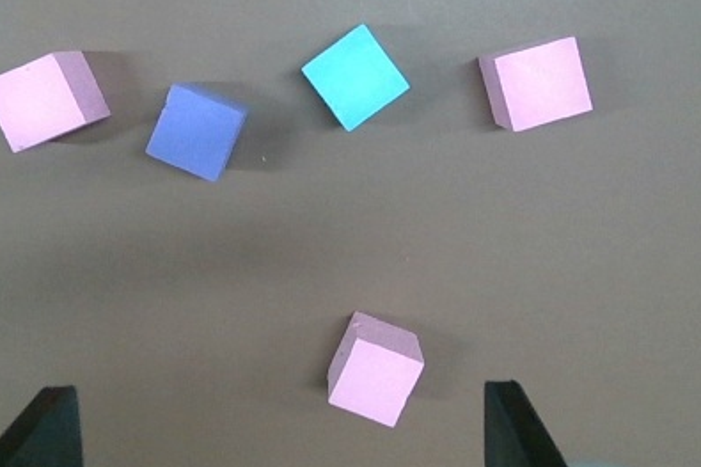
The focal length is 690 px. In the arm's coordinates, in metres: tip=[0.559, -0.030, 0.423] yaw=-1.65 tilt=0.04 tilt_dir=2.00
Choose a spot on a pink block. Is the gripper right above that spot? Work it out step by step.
Pink block: pixel (377, 372)
Spot straight below the gripper: (328, 143)
Error right in the picture ≈ 0.038 m
Error up in the picture ≈ -0.178 m
Picture right, in the arm's axes = (cos(yaw), sin(yaw)) = (cos(-1.65), sin(-1.65)) = (-0.079, -0.997)
Picture up, in the arm's axes = (-sin(yaw), cos(yaw)) = (0.997, -0.079)
Move = error right * picture right + error up * picture up = 0.038 * (-0.079, -0.997) + (-0.178) * (0.997, -0.079) = (-0.180, -0.024) m
Target = tip + move = (0.559, -0.030) + (-0.180, -0.024) = (0.379, -0.054) m
Distance to move = sqrt((-0.180)^2 + (-0.024)^2) = 0.182 m
Lined up (within 0.02 m)? 0.182 >= 0.02, so no
